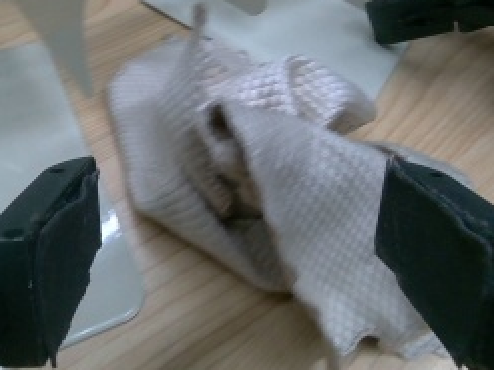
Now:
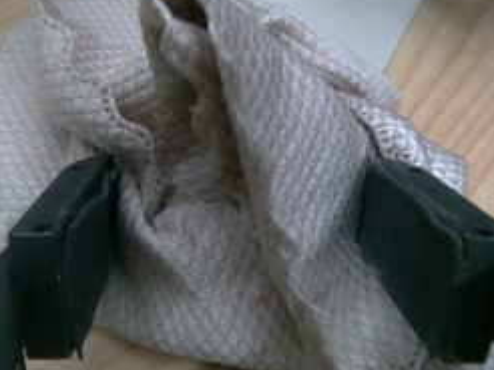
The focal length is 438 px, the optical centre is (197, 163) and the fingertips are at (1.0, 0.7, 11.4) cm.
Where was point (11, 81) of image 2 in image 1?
[132, 94]
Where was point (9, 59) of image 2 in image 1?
[129, 80]
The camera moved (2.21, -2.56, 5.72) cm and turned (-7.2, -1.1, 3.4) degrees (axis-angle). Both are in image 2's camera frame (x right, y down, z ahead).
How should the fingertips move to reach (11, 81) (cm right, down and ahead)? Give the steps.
In image 1: (132, 94)
Lens distortion: small
With the camera's turn undone = (132, 94) rotated by (7.2, 1.1, -3.4) degrees = (133, 40)
Disparity in x = 133 - 11 = 122 px
Pixels from centre = 133 - 197 = -64 px
Depth = (focal length * move right - pixels from centre * move ahead) / disparity = (438 * 2.21 - (-64) * 5.72) / 122 = (967.98 - (-366.08)) / 122 = 1334.06 / 122 = 10.9 cm
Right of the camera = (x - centre x) * depth / focal length = (11 - 197) * 10.9 / 438 = -4.6 cm
Down from the camera = (y - centre y) * depth / focal length = (81 - 163) * 10.9 / 438 = -2.0 cm
From the fingertips = (right, down, depth) - fingertips = (-4.6, -2.0, 10.9) - (1.0, 0.7, 11.4) = (-5.6, -2.7, -0.5) cm
Between the fingers? no
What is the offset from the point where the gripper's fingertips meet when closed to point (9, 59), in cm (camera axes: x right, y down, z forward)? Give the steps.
In image 1: (129, 80)
Lens distortion: small
With the camera's turn undone = (129, 80) rotated by (7.2, 1.1, -3.4) degrees = (129, 26)
Disparity in x = 129 - 9 = 120 px
Pixels from centre = 129 - 197 = -68 px
Depth = (focal length * move right - pixels from centre * move ahead) / disparity = (438 * 2.21 - (-68) * 5.72) / 120 = (967.98 - (-388.96)) / 120 = 1356.94 / 120 = 11.3 cm
Right of the camera = (x - centre x) * depth / focal length = (9 - 197) * 11.3 / 438 = -4.9 cm
Down from the camera = (y - centre y) * depth / focal length = (59 - 163) * 11.3 / 438 = -2.7 cm
From the fingertips = (right, down, depth) - fingertips = (-4.9, -2.7, 11.3) - (1.0, 0.7, 11.4) = (-5.9, -3.4, -0.1) cm
Between the fingers? no
